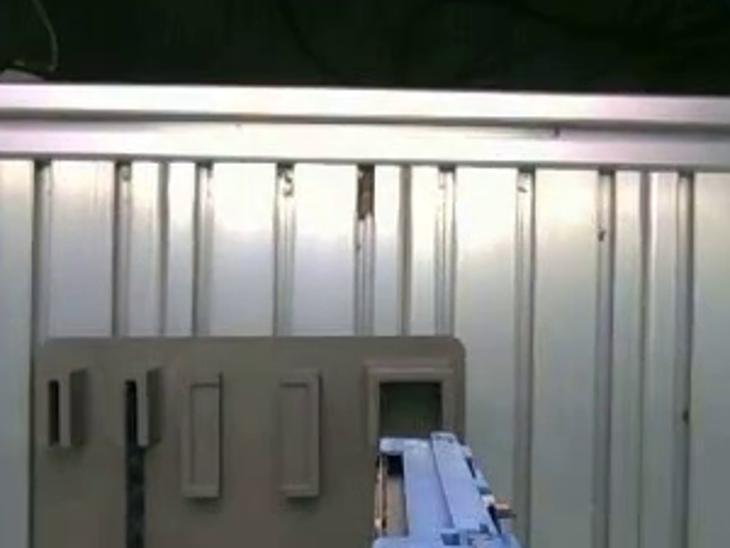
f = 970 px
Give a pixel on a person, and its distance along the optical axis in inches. person not found
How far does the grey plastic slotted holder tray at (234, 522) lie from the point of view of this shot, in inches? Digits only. 18.3
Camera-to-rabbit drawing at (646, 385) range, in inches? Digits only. not in the image
